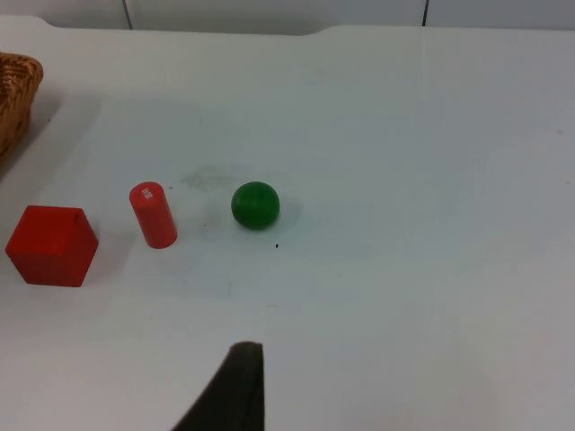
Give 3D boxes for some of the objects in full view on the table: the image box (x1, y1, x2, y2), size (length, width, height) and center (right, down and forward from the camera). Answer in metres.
red cube: [6, 206, 98, 286], [0.050, 0.049, 0.049], [-0.198, 0.029, 0.472] m
red cylinder: [129, 182, 177, 249], [0.028, 0.023, 0.062], [-0.116, 0.003, 0.483] m
green ball: [231, 181, 280, 230], [0.042, 0.030, 0.037], [-0.028, -0.004, 0.501] m

